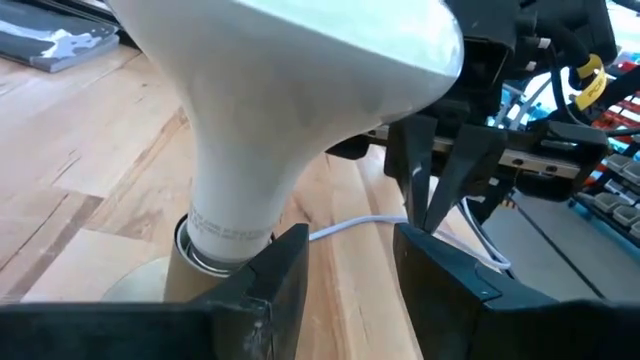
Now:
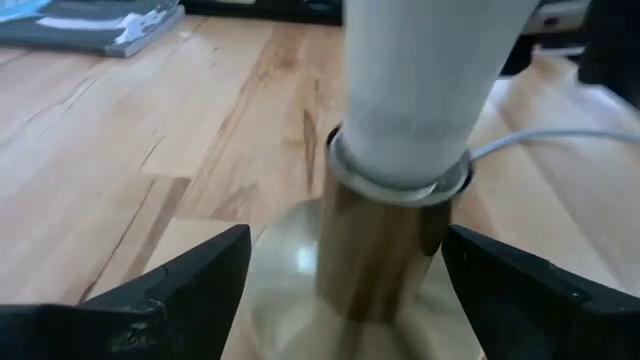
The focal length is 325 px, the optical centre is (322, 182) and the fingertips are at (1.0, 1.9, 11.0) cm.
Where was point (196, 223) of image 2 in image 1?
[102, 236]
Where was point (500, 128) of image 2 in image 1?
[364, 207]
